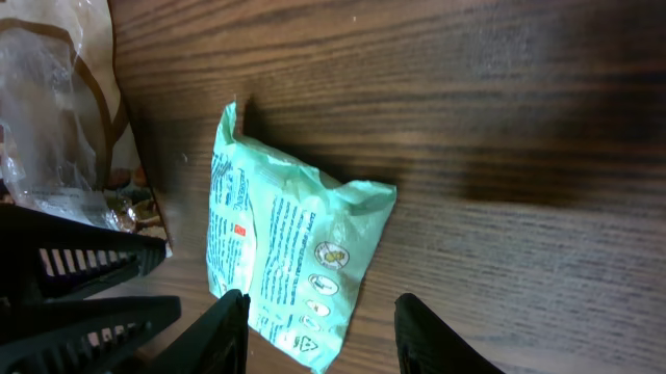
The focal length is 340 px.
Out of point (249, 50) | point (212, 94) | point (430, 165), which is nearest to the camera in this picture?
point (430, 165)

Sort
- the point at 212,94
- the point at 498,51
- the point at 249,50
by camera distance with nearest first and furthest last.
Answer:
the point at 498,51, the point at 249,50, the point at 212,94

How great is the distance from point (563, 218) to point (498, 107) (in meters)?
0.038

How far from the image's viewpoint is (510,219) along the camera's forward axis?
0.345 ft

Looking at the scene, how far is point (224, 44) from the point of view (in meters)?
0.139

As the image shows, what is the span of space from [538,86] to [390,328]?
0.383ft

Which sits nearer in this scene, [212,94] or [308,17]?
[308,17]

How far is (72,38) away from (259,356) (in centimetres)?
22.5

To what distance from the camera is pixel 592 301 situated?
102 mm

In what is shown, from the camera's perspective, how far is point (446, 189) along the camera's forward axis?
0.113 m

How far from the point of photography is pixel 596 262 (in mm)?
97

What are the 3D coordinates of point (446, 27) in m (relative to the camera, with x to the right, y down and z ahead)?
(0.032, -0.044, 0.093)

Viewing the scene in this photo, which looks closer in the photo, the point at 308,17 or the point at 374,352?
the point at 308,17

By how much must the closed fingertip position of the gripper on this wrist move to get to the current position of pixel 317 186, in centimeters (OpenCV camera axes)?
(-0.4, -3.4, 1.9)

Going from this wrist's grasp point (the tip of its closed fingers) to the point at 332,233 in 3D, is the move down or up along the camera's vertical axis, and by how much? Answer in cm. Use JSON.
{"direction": "up", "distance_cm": 1.8}

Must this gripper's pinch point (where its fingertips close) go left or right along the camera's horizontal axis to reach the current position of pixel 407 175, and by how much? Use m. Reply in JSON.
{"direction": "right", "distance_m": 0.027}

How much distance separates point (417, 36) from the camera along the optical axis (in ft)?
0.322

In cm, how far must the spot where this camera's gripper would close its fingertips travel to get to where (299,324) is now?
6.5

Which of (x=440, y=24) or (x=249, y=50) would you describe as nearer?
(x=440, y=24)

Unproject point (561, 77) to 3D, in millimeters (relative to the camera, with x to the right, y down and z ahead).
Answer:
(58, -27, 84)

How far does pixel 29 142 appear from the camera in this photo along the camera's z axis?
20.9 centimetres

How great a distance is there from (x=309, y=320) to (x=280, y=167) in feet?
0.238

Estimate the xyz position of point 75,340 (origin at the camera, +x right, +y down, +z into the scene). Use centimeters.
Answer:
(-10.4, 6.3, 13.6)

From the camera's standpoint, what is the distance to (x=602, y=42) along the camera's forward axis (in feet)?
0.254

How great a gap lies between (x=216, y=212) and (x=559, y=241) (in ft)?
0.412

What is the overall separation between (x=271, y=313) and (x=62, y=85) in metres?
0.168

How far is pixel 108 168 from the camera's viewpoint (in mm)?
202
